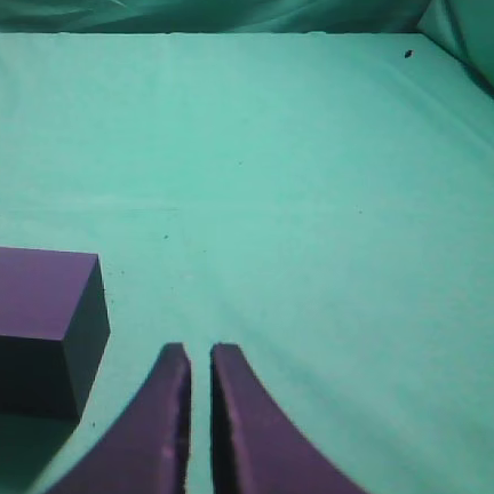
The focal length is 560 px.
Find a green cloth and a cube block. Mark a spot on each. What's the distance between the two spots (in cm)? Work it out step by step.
Green cloth: at (312, 196), depth ≈ 38.8 cm
Cube block: at (24, 331), depth ≈ 22.3 cm
Gap in the image plane ≈ 15.9 cm
Depth gap = 38.8 - 22.3 = 16.5 cm
Distance = √(gap in the image plane² + depth gap²) = √(15.9² + 16.5²) = 22.9 cm
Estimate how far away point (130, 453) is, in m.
0.076
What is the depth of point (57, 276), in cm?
24.9
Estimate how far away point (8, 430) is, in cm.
24.7
